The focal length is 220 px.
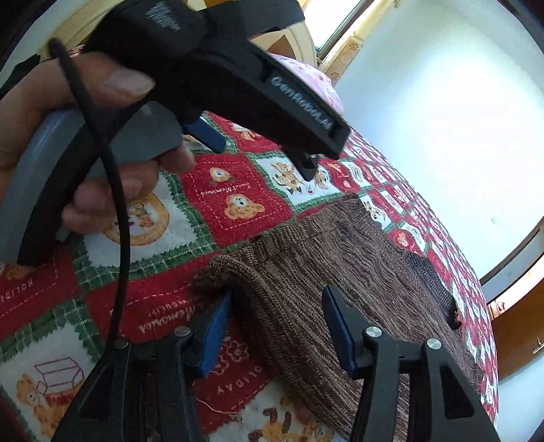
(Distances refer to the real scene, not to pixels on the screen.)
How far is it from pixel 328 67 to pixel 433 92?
110.1 centimetres

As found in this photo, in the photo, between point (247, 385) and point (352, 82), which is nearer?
point (247, 385)

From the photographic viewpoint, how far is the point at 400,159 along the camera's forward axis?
1.756m

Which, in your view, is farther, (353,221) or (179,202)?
(353,221)

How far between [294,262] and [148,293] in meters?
0.097

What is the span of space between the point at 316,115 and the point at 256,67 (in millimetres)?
32

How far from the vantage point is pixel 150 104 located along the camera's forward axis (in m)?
0.083

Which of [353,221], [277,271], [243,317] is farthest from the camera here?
[353,221]

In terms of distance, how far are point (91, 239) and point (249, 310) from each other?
0.098 meters

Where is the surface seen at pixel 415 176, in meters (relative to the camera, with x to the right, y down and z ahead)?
(1.366, -0.445, 1.708)

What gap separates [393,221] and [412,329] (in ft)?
0.866

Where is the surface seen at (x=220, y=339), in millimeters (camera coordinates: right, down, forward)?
(-23, 51, 81)

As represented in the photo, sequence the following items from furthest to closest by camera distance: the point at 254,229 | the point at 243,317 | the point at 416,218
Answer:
the point at 416,218 → the point at 254,229 → the point at 243,317

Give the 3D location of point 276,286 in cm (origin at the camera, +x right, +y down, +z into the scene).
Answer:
(0.3, 4.0, 12.7)

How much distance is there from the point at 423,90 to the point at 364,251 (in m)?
2.248

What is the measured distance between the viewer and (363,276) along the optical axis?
0.176m

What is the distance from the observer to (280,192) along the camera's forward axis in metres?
0.221

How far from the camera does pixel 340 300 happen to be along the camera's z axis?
9.3cm

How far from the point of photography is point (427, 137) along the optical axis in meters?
1.536

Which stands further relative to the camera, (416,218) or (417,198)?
(417,198)

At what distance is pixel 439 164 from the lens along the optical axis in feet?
5.005

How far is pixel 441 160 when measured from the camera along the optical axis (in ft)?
4.945

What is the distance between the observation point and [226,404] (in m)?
0.069
